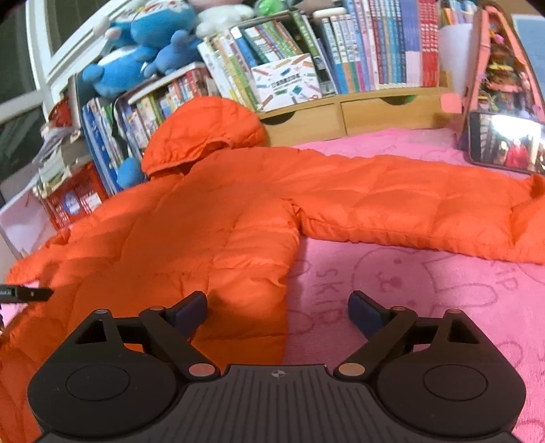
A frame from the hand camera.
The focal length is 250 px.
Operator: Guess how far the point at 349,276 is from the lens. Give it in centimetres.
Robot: 17.7 cm
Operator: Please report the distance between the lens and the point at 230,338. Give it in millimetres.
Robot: 128 mm
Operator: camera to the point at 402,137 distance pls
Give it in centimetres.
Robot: 38.7 cm
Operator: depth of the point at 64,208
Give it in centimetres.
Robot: 59.8 cm
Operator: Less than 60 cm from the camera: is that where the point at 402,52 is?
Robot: yes
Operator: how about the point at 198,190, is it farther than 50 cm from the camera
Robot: no
